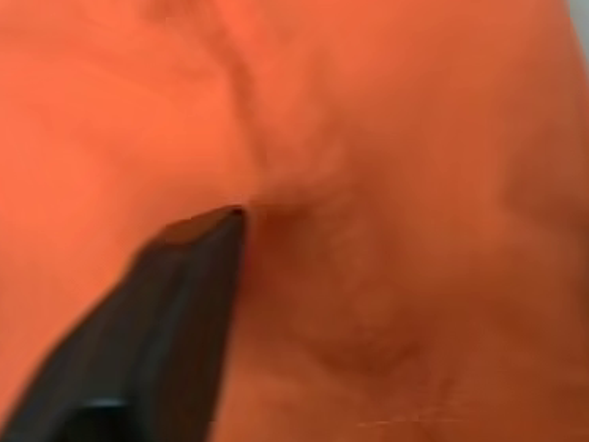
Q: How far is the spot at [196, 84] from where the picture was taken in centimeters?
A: around 10.6 cm
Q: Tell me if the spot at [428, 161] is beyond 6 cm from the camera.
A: yes
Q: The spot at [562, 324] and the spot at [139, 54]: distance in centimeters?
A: around 8.2 cm
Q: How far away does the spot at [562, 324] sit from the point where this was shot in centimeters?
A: around 9.1 cm
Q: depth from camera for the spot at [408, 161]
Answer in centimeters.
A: around 9.5 cm
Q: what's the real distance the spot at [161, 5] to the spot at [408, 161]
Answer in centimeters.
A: around 5.0 cm
